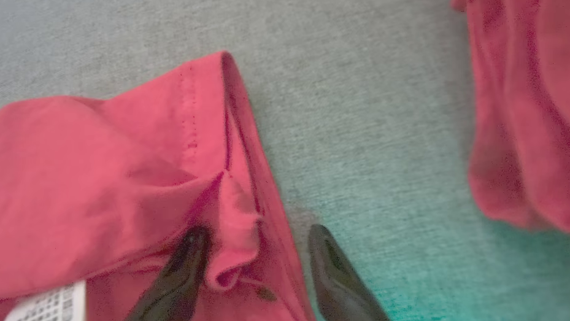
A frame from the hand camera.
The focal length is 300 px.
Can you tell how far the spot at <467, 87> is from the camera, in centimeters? 11.2 centimeters
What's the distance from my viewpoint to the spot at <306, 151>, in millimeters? 112 millimeters
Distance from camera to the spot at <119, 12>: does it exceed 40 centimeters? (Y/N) N
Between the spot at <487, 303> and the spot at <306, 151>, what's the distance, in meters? 0.070 meters
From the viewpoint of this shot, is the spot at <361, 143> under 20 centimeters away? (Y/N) Y
